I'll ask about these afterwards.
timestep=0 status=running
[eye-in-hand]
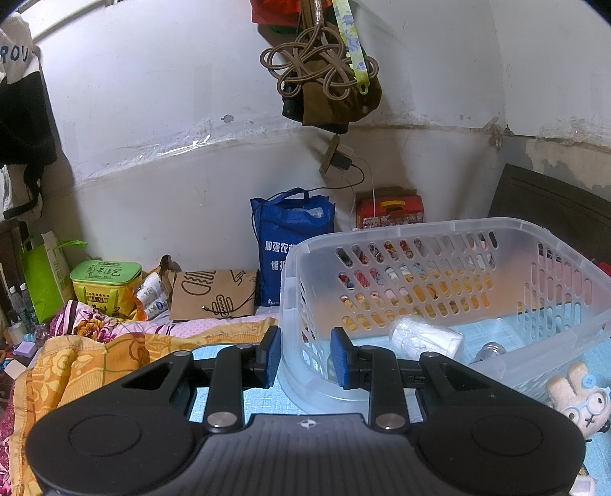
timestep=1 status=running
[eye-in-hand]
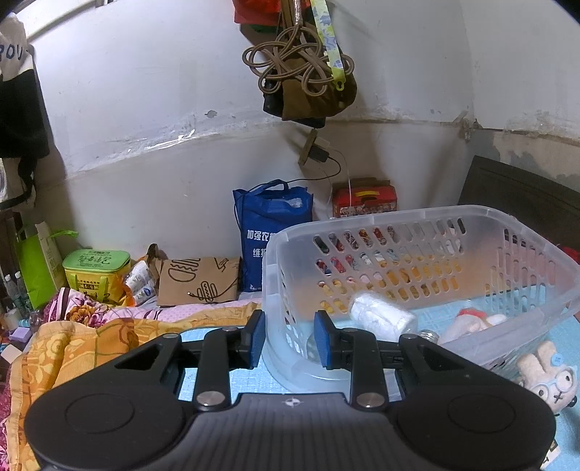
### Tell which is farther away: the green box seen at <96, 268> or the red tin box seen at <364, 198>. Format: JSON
{"answer": "red tin box"}

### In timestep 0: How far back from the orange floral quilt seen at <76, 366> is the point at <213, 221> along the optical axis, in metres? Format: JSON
{"answer_m": 0.384}

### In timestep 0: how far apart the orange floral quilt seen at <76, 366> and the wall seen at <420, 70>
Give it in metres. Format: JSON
{"answer_m": 1.481}

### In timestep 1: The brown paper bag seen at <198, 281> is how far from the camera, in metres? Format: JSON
{"answer_m": 0.945}

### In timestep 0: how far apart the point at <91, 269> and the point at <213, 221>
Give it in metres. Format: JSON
{"answer_m": 0.505}

